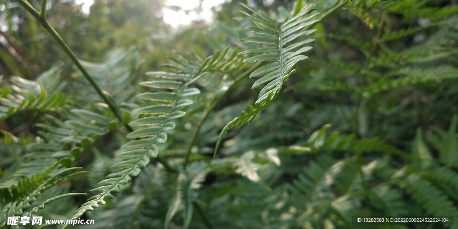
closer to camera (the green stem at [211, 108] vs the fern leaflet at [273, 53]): fern leaflet
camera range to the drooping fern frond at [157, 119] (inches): 9
